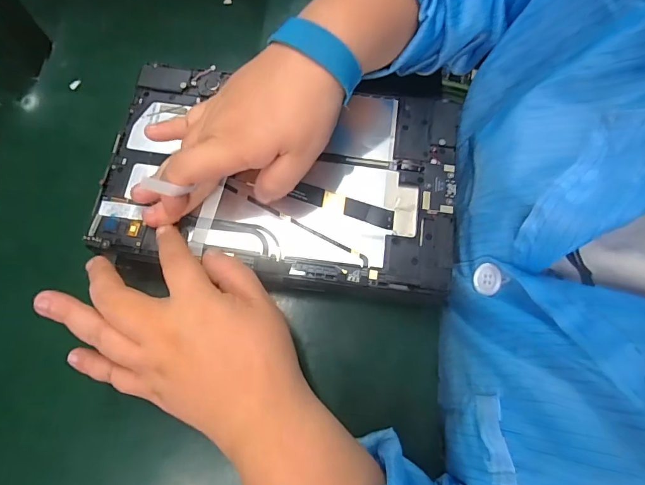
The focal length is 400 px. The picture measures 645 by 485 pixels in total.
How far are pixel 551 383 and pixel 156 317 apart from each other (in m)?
0.194

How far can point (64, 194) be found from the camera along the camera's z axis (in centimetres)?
31.7

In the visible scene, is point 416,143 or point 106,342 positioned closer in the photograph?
point 106,342

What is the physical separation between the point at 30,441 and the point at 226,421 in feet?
0.516

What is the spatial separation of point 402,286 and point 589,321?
0.104m

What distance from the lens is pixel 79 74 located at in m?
0.347

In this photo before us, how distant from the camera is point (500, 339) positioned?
219 mm

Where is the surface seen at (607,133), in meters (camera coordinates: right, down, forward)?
(0.126, -0.048, 0.178)

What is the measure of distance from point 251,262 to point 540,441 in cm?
17.8

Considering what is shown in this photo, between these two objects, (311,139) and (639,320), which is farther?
(311,139)

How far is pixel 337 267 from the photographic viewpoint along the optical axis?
0.839ft

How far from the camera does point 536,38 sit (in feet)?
0.766

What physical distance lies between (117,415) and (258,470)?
126 millimetres

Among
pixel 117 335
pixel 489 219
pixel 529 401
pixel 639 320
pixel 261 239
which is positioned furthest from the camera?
pixel 261 239

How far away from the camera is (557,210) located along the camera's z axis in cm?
18.8

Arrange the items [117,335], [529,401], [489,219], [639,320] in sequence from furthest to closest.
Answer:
[489,219] > [117,335] > [529,401] > [639,320]

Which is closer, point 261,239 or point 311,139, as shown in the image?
point 311,139

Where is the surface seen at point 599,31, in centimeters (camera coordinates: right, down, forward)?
(14.6, -11.1, 21.2)

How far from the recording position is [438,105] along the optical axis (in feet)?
0.955

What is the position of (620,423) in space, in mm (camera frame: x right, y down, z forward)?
(118, 72, 161)

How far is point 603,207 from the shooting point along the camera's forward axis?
0.562 feet

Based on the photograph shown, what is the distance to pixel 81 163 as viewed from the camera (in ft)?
1.074

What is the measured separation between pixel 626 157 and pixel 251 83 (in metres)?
0.189
